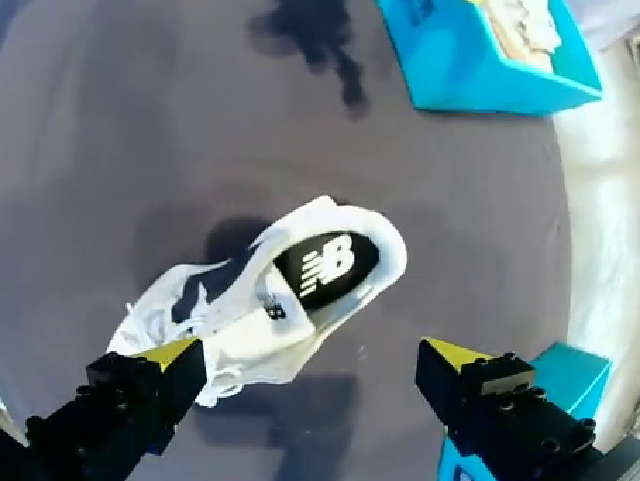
How far from the black insole @ (324, 270) is pixel (293, 181) (mm)? Return JSON.

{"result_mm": 89}

Say how far pixel (312, 442) is from pixel (447, 250). (Unit: mm) Return JSON.

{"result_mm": 281}

Give me the range from the camera to the black insole @ (324, 270). (Unit: mm) Return JSON.

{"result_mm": 258}

From the camera's viewpoint, is pixel (124, 258) closer in than pixel (337, 433)? Return JSON.

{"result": true}

